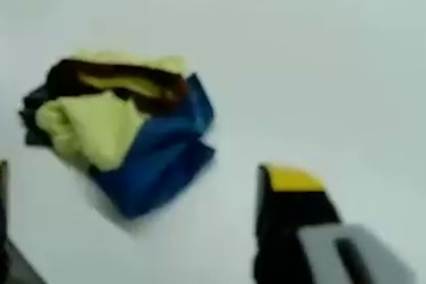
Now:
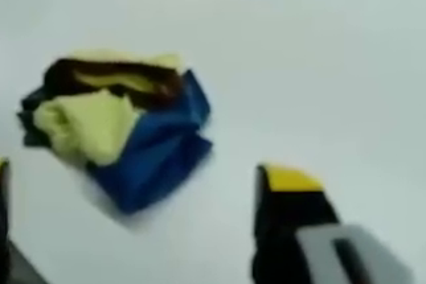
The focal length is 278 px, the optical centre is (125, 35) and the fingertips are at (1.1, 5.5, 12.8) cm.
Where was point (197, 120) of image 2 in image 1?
[201, 126]
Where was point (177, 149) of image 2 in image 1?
[180, 156]
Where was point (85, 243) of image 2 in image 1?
[84, 247]
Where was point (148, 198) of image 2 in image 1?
[150, 204]
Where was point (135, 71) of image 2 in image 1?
[140, 75]
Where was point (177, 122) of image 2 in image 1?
[181, 128]
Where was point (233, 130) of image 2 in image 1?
[236, 135]
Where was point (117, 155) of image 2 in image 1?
[119, 160]
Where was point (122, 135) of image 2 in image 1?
[125, 140]
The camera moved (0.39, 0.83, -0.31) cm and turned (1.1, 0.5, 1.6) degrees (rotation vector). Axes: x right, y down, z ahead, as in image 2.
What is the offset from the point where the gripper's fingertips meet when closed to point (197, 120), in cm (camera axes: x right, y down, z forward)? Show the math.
Same point in image 1: (201, 126)
Lens distortion: too large to triangulate
Depth ≈ 23.7 cm
Right of the camera ≈ 6.5 cm
Down from the camera ≈ 7.7 cm
From the fingertips = (right, down, depth) - fingertips = (6.5, 7.7, 23.7) - (1.1, 5.5, 12.8) = (5.4, 2.2, 10.9) cm
Would the fingertips close on that exact spot? no
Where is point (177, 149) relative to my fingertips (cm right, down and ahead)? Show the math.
Same point in image 1: (180, 156)
Lens distortion: noticeable, but triangulation still works here
Without the rotation = (180, 156) rotated by (-1.1, -0.5, -1.6) degrees = (181, 161)
Shift in y = 161 - 149 = 12 px
Pixels from centre = 161 - 35 = 126 px
Depth = (focal length * move down - pixels from centre * move ahead) / shift = (278 * 0.83 - 126 * (-0.31)) / 12 = (230.74 - (-39.06)) / 12 = 269.8 / 12 = 22.5 cm
Right of the camera ≈ 4.6 cm
Down from the camera ≈ 10.0 cm
From the fingertips = (right, down, depth) - fingertips = (4.6, 10.0, 22.5) - (1.1, 5.5, 12.8) = (3.5, 4.5, 9.7) cm
Would the fingertips close on that exact spot? no
